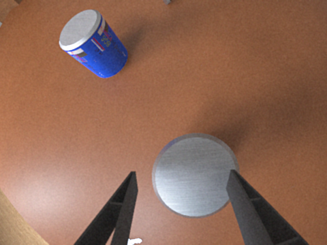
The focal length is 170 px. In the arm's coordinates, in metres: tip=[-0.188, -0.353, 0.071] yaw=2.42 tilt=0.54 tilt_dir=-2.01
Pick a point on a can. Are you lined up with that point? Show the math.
Can: at (193, 175)
Spot straight below the gripper: (185, 176)
Gap right in the image ≈ 0.006 m
Gap up in the image ≈ 0.001 m
Image right, in the arm's axes = (cos(yaw), sin(yaw)) = (cos(2.42), sin(2.42)) = (-0.751, 0.661)
Image up, in the arm's axes = (-sin(yaw), cos(yaw)) = (-0.661, -0.751)
Move = gap right × image right + gap up × image up = 0.006 × (-0.751, 0.661) + 0.001 × (-0.661, -0.751) = (-0.005, 0.003) m
Goal = tip + move = (-0.188, -0.353) + (-0.005, 0.003) = (-0.193, -0.350) m
Distance to move = √((-0.005)² + 0.003²) = 0.006 m
Lined up (within 0.02 m)? 0.006 < 0.02, so yes
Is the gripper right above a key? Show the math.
Key: at (134, 241)
Spot straight below the gripper: (185, 176)
Gap right in the image ≈ -0.088 m
Gap up in the image ≈ -0.139 m
Image right, in the arm's axes = (cos(yaw), sin(yaw)) = (cos(2.42), sin(2.42)) = (-0.751, 0.661)
Image up, in the arm's axes = (-sin(yaw), cos(yaw)) = (-0.661, -0.751)
Move = gap right × image right + gap up × image up = -0.088 × (-0.751, 0.661) + (-0.139) × (-0.661, -0.751) = (0.158, 0.046) m
Goal = tip + move = (-0.188, -0.353) + (0.158, 0.046) = (-0.030, -0.307) m
Distance to move = √(0.158² + 0.046²) = 0.165 m
Lined up (within 0.02 m)? 0.165 ≥ 0.02, so no
